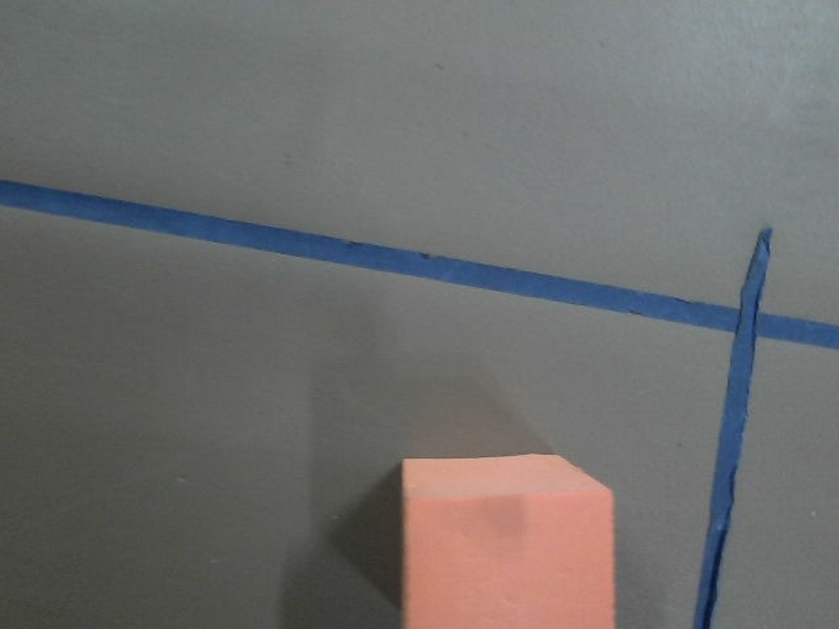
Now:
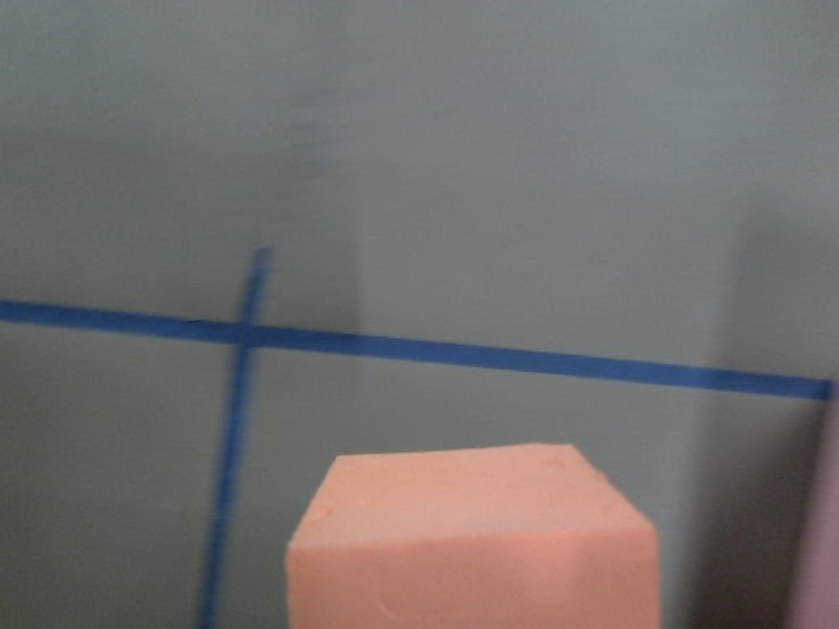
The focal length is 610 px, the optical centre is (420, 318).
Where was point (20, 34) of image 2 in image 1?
out of view
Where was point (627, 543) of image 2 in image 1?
moved
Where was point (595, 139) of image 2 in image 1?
out of view
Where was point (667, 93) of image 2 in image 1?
out of view
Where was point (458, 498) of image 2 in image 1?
moved
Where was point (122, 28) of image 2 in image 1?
out of view
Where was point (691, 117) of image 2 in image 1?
out of view
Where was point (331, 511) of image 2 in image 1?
moved
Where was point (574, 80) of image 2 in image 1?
out of view
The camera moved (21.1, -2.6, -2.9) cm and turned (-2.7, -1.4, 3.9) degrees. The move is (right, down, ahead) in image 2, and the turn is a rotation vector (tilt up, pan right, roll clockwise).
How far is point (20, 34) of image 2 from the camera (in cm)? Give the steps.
Match in image 1: out of view, so can't triangulate
Depth ≈ 27.1 cm
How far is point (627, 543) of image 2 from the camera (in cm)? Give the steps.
Match in image 1: it moved, so can't triangulate
Depth ≈ 9.9 cm
